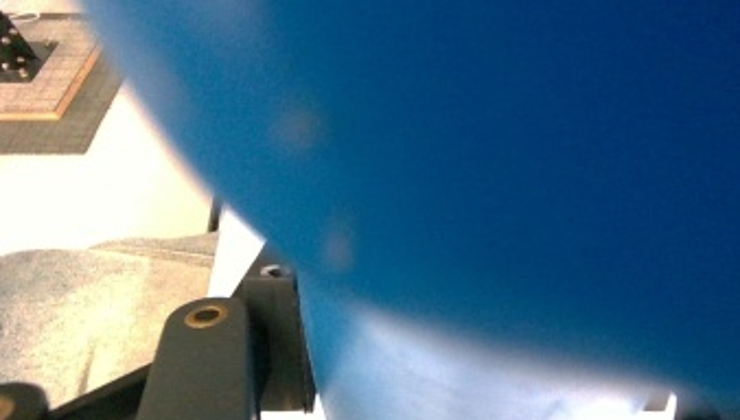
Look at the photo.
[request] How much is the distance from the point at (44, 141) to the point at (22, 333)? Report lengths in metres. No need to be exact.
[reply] 1.16
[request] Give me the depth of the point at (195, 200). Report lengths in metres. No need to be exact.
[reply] 1.10
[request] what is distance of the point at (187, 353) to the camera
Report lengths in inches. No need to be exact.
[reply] 3
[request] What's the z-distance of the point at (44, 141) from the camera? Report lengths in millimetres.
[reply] 1251
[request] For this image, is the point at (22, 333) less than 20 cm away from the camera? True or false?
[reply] False.
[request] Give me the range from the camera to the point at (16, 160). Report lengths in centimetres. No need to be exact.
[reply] 122
